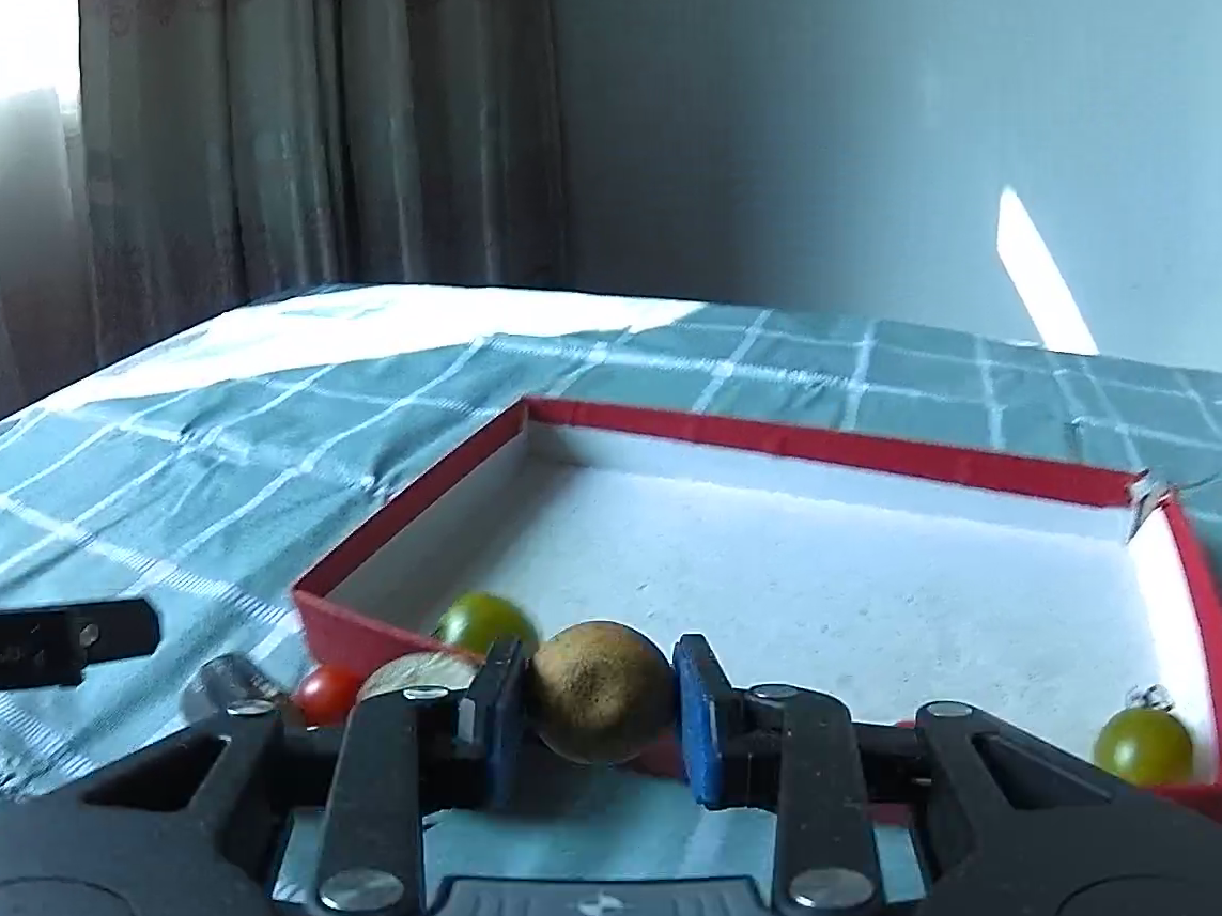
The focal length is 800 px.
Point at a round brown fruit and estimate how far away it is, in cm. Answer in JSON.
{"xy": [600, 689], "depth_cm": 12.0}
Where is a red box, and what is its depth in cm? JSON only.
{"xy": [819, 435], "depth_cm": 35.7}
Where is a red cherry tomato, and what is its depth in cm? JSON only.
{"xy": [328, 693], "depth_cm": 22.9}
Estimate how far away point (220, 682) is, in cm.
21.7
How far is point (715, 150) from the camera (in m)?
1.160
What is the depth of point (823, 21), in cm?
97.9
